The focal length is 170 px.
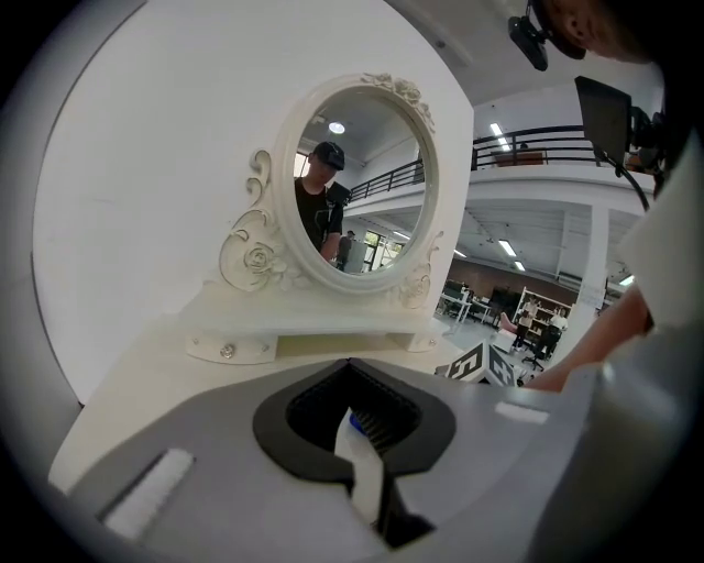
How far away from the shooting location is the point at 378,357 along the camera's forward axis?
42.1 cm

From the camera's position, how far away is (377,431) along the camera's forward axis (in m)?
0.074

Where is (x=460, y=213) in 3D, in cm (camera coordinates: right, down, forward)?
(52.0, -29.3, 65.0)

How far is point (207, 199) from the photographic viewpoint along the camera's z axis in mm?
287

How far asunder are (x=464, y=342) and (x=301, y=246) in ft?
13.676

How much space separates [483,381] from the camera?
0.114 metres

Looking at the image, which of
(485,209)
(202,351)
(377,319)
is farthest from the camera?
(485,209)

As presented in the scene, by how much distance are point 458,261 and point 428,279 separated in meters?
5.360

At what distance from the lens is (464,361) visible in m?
0.162

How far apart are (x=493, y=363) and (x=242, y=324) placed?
0.344m

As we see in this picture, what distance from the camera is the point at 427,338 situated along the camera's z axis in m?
0.488

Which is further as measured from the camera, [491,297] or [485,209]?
[491,297]

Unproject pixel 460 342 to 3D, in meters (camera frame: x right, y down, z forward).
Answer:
(2.473, 1.420, 3.088)

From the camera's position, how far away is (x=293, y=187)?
321 millimetres

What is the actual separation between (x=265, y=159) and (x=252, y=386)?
388mm

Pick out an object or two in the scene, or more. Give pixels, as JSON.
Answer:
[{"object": "mirror", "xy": [359, 183]}, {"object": "tabletop", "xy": [143, 384]}]

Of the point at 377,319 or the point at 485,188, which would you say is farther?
the point at 485,188

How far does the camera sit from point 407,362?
1.400 feet
